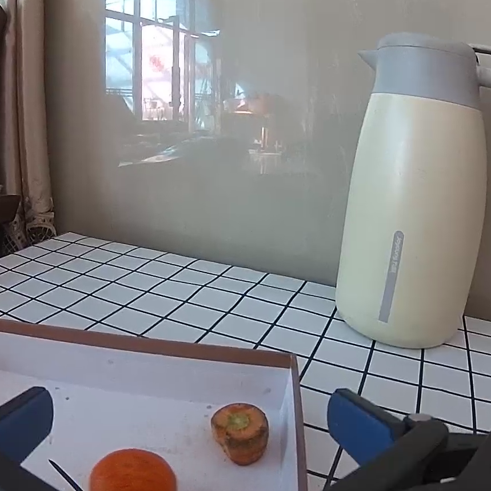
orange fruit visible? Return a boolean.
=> True
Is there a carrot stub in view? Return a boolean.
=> True
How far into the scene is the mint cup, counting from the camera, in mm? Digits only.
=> Mint cup not visible.
